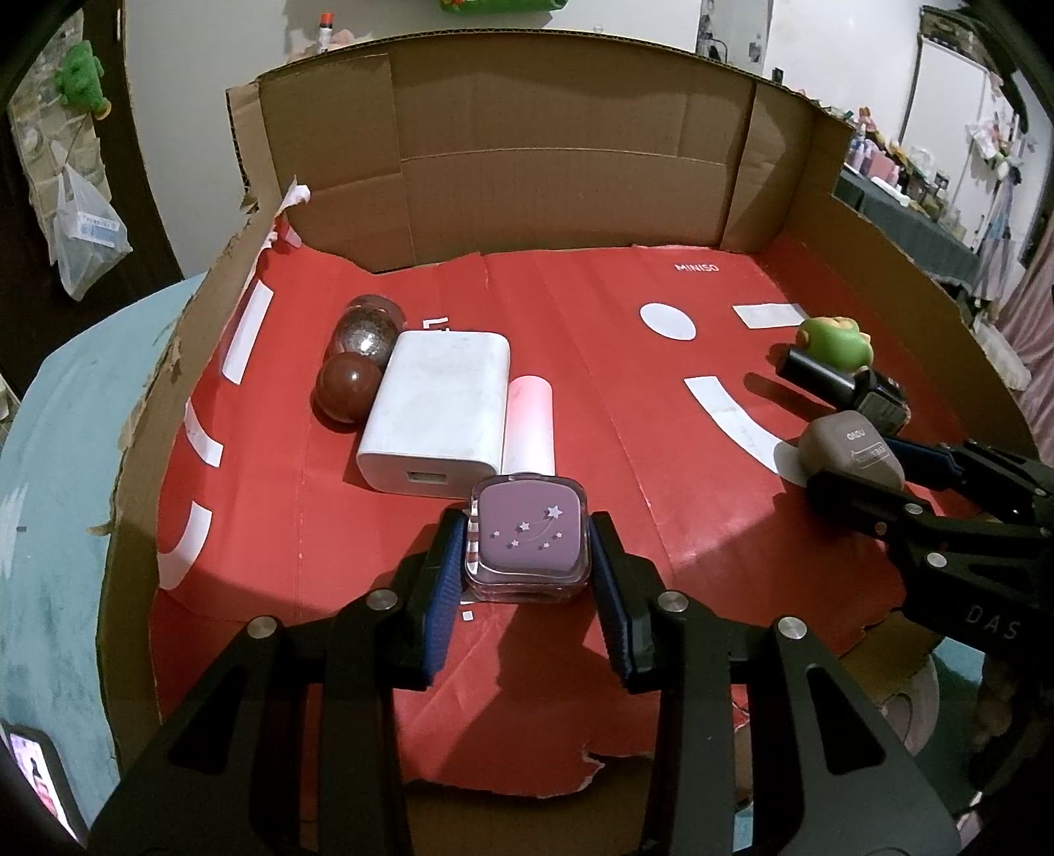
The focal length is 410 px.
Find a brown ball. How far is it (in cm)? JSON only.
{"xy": [349, 382], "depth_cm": 13.7}
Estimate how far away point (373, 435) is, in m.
0.12
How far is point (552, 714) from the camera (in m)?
0.09
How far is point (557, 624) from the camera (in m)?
0.11
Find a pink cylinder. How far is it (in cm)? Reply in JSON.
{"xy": [528, 408], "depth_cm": 13.8}
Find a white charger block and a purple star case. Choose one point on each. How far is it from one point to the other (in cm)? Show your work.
White charger block: pixel (433, 438), depth ≈ 12.0 cm
Purple star case: pixel (528, 524), depth ≈ 11.0 cm
Difference across the image ≈ 3.7 cm
Depth difference = 12.0 - 11.0 = 1.0 cm
Straight-line distance = sqrt(difference across the image^2 + depth difference^2) = sqrt(3.7^2 + 1.0^2) = 3.8 cm
